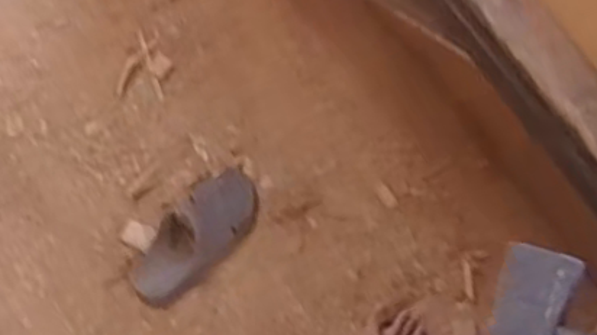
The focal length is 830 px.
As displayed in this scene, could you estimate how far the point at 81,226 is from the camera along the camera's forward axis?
147.0cm

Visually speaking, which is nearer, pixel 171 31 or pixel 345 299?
pixel 345 299

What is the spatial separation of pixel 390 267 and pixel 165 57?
575mm

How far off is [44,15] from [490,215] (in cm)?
92.1

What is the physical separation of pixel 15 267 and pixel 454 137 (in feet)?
2.638

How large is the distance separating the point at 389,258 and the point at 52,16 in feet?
2.594

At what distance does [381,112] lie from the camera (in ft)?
4.958

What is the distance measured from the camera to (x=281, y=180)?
1.510 meters

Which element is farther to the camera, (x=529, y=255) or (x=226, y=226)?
(x=226, y=226)

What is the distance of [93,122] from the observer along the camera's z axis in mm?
1529

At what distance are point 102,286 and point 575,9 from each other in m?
0.924

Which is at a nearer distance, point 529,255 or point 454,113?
point 529,255

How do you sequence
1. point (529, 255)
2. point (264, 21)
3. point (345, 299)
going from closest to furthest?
1. point (529, 255)
2. point (345, 299)
3. point (264, 21)

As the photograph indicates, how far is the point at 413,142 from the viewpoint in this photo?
4.897 feet

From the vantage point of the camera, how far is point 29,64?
1580 mm

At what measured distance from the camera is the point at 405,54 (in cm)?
150.5

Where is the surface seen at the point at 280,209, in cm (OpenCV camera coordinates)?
(-3.3, 7.6, 148.7)

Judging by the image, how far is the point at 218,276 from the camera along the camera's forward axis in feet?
4.716

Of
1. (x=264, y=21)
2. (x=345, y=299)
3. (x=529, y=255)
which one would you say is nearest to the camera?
(x=529, y=255)

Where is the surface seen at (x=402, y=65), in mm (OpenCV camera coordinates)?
(185, -180, 1507)

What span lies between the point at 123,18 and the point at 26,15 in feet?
0.642

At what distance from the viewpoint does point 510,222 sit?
1.423 metres

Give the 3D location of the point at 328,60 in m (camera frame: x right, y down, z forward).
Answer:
(0.054, -0.195, 1.536)
